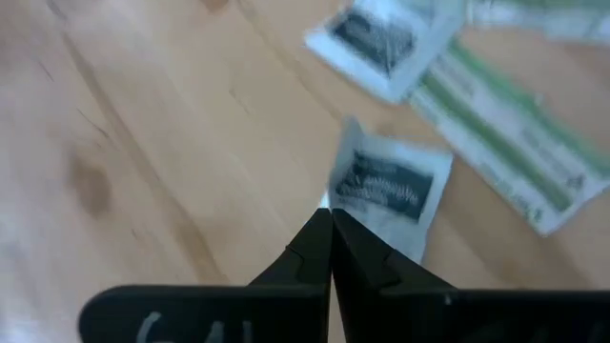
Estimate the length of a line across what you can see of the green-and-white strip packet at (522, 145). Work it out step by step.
True span ≈ 7.4 cm
Edges: (437, 60), (581, 204)
Span in the image = √((581 - 437)² + (204 - 60)²) = 204 px
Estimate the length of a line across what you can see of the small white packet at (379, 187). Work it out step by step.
True span ≈ 4.2 cm
Edges: (331, 170), (435, 208)
Span in the image = √((435 - 331)² + (208 - 170)²) = 111 px
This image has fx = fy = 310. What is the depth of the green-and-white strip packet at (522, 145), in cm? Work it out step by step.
Depth = focal length · true span / span in the image = 310 · 7.4 / 204 = 11.2 cm
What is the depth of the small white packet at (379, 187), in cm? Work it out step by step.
Depth = focal length · true span / span in the image = 310 · 4.2 / 111 = 11.7 cm
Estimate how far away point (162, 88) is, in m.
0.148
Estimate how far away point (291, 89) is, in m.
0.136
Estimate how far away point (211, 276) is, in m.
0.124
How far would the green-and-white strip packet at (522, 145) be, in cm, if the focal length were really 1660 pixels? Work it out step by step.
Depth = focal length · true span / span in the image = 1660 · 7.4 / 204 = 60.2 cm
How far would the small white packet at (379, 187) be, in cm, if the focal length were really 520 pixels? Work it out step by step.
Depth = focal length · true span / span in the image = 520 · 4.2 / 111 = 19.7 cm
